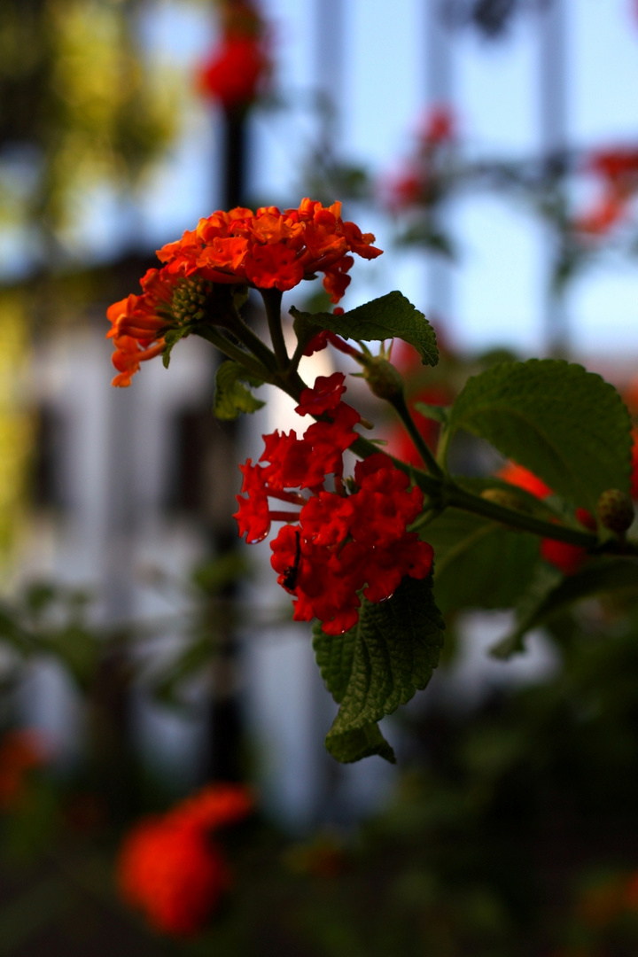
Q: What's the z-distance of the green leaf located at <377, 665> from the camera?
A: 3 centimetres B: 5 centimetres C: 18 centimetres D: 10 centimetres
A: C
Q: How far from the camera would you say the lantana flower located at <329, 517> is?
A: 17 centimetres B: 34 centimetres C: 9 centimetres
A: A
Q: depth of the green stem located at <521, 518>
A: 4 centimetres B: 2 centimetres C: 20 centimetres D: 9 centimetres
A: C
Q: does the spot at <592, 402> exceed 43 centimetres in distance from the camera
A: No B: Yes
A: A
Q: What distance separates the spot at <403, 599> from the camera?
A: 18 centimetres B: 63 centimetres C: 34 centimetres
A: A
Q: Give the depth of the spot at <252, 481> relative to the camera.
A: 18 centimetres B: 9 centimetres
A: A
